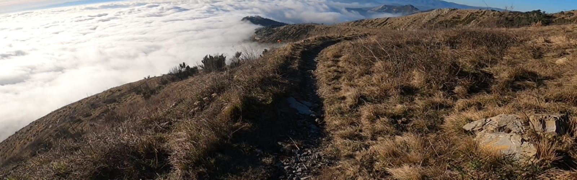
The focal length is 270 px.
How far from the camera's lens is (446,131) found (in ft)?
12.8

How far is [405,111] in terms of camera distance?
15.9 ft

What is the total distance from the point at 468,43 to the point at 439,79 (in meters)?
3.75

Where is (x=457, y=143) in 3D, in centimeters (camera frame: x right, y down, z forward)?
(213, 68, 340)

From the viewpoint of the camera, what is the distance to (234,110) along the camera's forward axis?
16.9 ft

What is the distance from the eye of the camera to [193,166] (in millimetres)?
3803

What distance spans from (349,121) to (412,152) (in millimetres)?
1661

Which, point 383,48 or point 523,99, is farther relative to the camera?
point 383,48

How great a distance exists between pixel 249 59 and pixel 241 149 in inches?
245

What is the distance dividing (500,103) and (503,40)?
17.8ft

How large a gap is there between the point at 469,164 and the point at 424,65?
13.0 feet

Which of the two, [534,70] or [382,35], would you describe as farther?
[382,35]

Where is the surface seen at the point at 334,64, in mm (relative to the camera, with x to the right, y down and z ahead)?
(1543, -846, 8945)

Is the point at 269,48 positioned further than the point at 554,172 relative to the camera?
Yes

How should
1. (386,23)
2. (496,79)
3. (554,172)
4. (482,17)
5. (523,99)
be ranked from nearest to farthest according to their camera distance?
(554,172) < (523,99) < (496,79) < (482,17) < (386,23)

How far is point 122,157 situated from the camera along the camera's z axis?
411 centimetres

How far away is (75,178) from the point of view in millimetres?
3775

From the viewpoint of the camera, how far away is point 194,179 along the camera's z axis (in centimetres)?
358

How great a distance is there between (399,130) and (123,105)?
81.4ft

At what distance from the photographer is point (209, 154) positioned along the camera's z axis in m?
4.06

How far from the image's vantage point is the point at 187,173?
12.0 feet

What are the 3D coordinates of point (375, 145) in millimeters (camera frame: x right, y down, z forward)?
(1245, 798, 3824)

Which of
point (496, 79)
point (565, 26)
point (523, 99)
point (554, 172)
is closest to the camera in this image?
point (554, 172)
